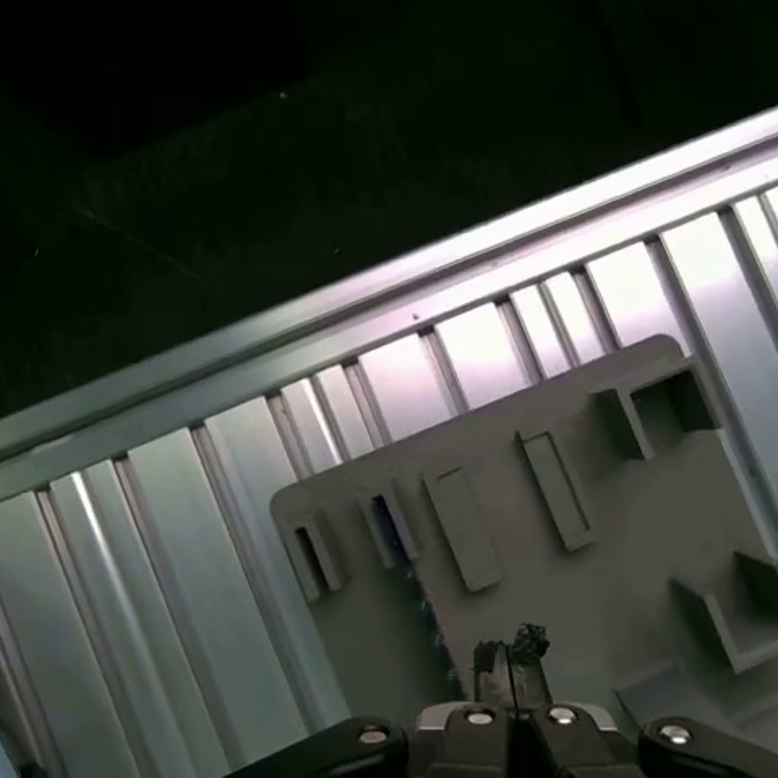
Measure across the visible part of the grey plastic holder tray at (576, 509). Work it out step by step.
True span ~ 20.5 cm
Edge pixels: (350, 704), (761, 539)
Span in the image = sqrt((761 - 350)**2 + (704 - 539)**2) = 443 px
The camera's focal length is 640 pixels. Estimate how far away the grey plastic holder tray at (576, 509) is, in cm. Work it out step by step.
Depth = focal length * true span / span in the image = 640 * 20.5 / 443 = 29.6 cm
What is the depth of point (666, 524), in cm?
29.8
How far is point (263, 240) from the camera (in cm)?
107.7
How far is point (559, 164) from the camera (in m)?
1.087
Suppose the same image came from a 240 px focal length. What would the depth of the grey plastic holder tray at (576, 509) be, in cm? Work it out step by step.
Depth = focal length * true span / span in the image = 240 * 20.5 / 443 = 11.1 cm
